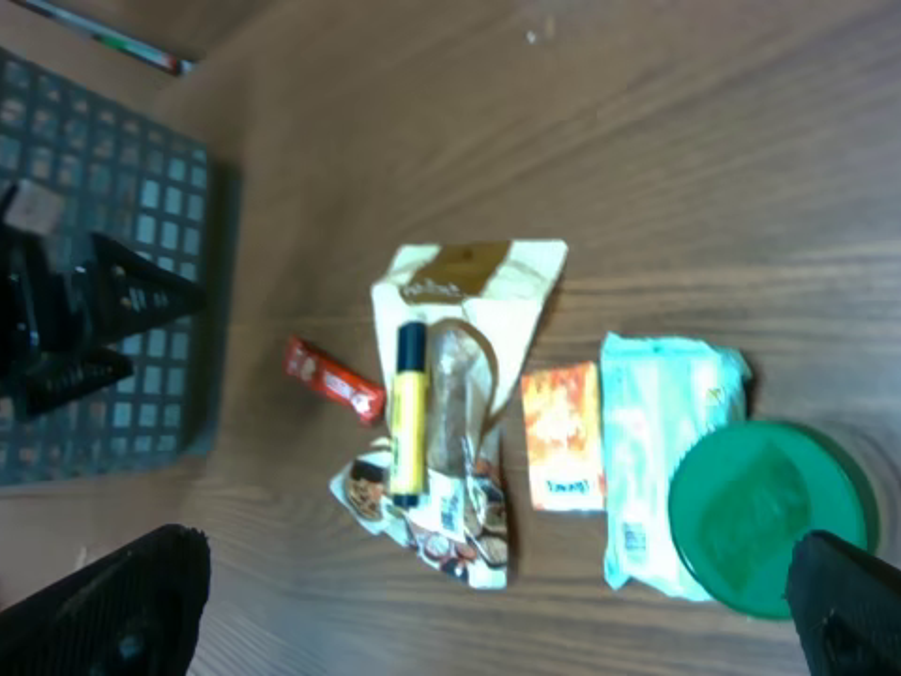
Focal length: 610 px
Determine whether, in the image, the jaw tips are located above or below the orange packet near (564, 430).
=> Below.
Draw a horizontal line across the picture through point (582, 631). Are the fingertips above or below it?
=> Above.
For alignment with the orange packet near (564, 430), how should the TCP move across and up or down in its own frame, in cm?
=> 3.2 cm to the right, 11.2 cm down.
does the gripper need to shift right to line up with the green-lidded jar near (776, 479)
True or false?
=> True.
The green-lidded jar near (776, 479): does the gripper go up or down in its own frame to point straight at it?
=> Down.
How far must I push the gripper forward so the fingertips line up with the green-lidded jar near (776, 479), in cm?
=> Around 9.3 cm.
